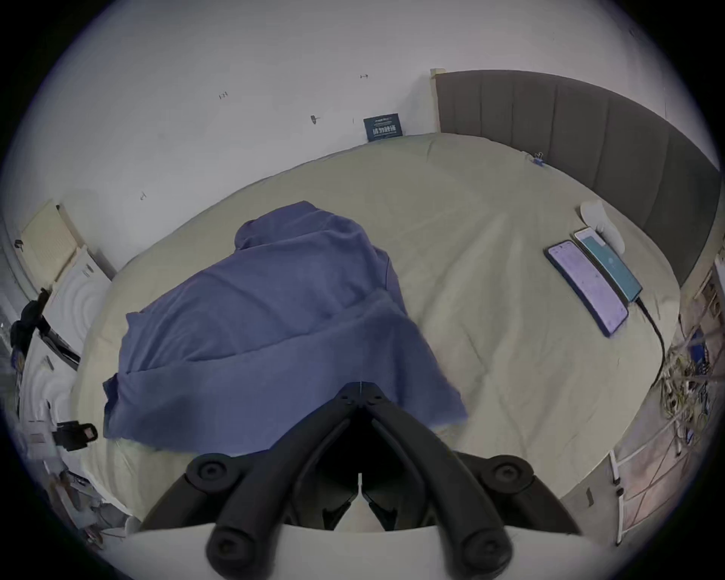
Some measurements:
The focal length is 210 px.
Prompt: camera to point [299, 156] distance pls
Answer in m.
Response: 0.836 meters.

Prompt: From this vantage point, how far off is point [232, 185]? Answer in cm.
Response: 81.9 centimeters.

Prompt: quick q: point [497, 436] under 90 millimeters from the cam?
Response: No.

